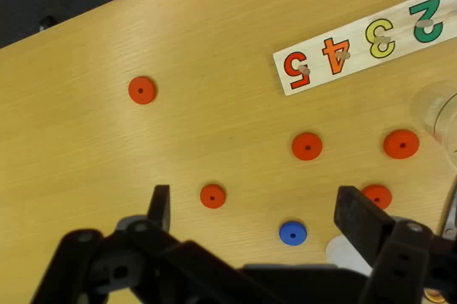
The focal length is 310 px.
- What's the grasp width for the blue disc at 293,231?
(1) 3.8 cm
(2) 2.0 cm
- 1
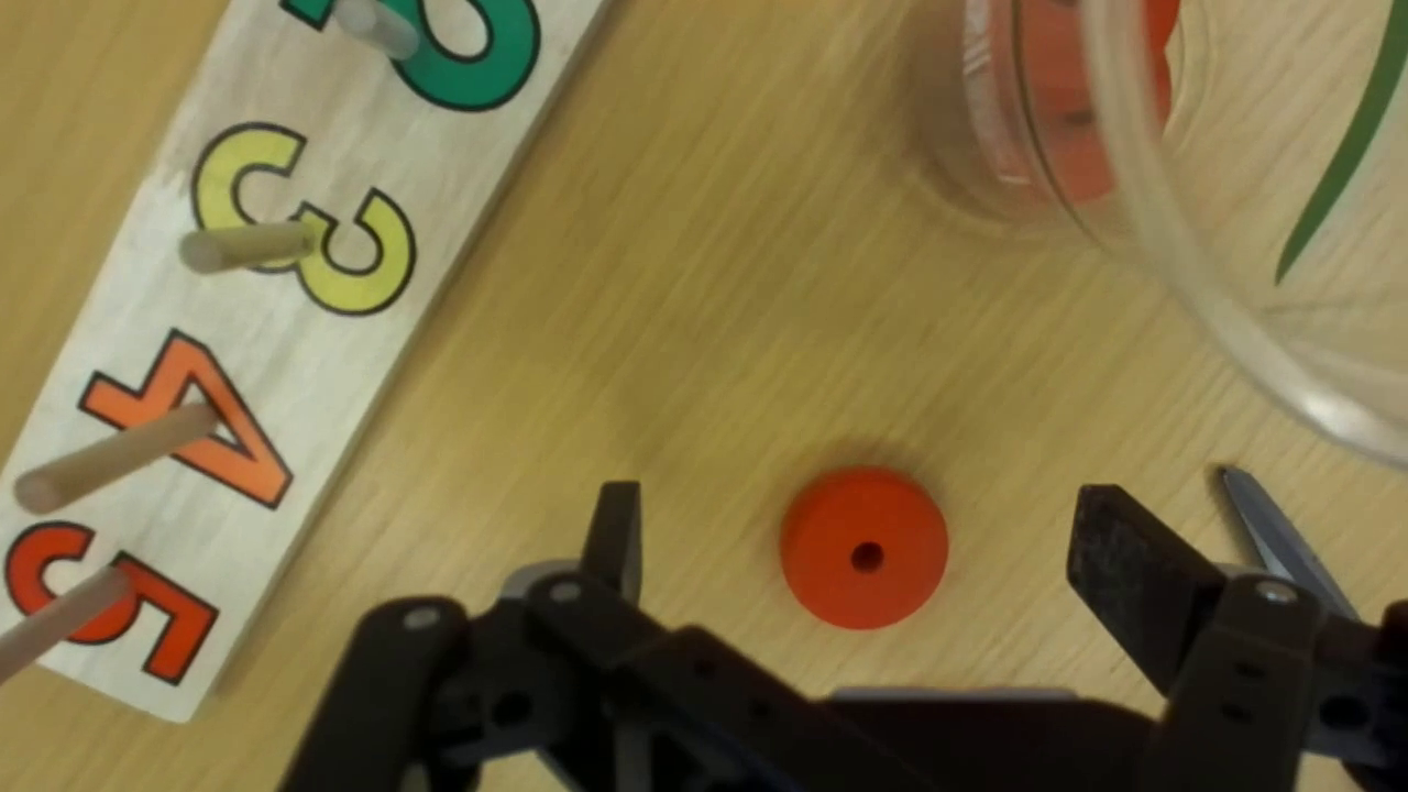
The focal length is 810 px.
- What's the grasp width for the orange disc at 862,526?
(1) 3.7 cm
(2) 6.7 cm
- 1
